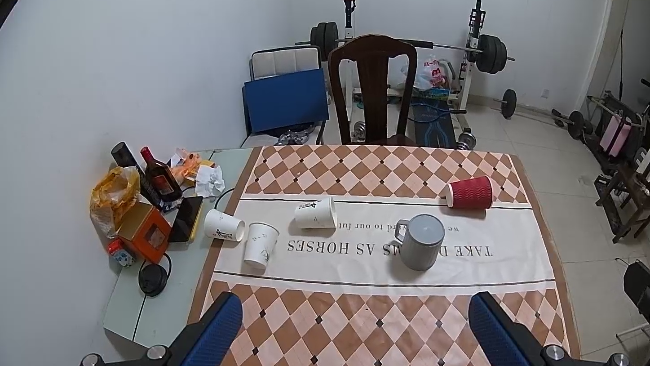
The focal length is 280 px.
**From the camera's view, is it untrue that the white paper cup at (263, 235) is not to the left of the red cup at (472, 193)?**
yes

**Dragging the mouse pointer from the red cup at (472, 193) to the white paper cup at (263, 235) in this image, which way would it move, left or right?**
left

